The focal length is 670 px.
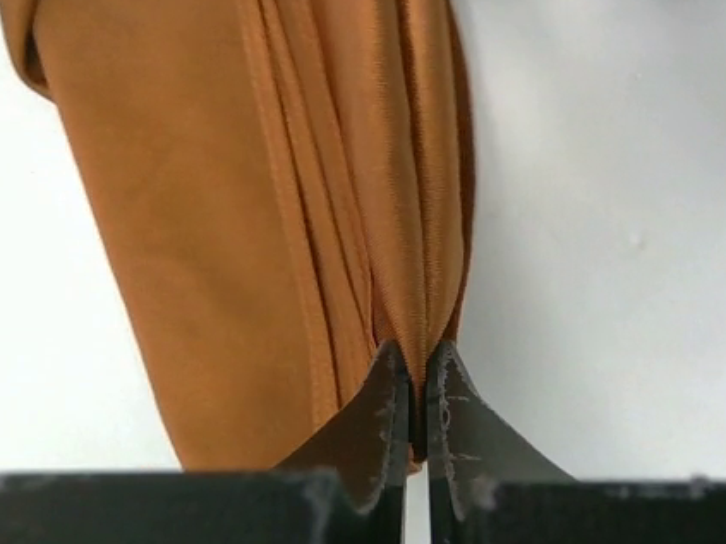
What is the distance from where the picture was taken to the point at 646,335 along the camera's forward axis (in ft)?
0.619

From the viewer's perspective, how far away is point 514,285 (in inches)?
7.91

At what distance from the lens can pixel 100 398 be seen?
257 millimetres

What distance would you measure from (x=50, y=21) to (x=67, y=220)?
0.068m

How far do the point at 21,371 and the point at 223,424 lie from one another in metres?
0.091

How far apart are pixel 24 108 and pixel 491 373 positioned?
194mm

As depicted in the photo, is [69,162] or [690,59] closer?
[690,59]

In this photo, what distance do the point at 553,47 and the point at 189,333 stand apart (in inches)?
5.90

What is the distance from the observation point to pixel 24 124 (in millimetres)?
258

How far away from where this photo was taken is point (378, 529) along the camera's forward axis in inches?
1.72

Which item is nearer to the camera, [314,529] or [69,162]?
[314,529]

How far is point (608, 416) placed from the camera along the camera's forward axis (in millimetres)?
194

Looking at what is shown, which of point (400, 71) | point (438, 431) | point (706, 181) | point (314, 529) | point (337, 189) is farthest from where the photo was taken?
point (337, 189)

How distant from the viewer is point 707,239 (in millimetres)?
181

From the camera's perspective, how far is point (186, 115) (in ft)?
0.753

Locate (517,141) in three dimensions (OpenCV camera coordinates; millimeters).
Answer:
(46, -39, 197)

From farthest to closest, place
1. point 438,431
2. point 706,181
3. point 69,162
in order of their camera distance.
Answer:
point 69,162
point 706,181
point 438,431

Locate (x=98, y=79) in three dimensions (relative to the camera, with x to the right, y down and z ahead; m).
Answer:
(-0.088, -0.064, 0.233)

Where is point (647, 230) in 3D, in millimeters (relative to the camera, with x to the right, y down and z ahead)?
(82, -12, 186)

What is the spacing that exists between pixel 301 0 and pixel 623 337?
0.141 metres

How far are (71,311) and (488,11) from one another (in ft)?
0.597

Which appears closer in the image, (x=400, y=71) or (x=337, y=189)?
(x=400, y=71)

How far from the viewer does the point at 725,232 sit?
0.587 ft
